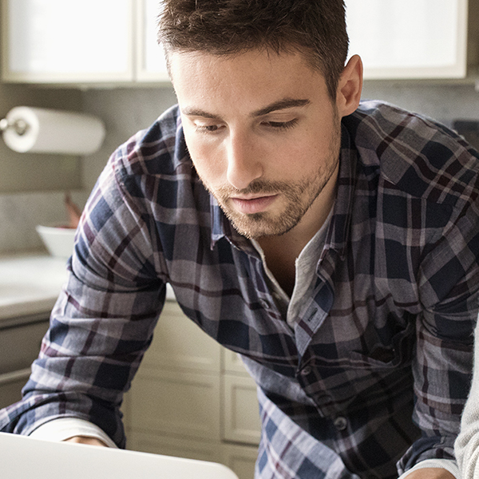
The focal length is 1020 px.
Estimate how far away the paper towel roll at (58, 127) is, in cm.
285.2
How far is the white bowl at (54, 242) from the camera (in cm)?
278.3
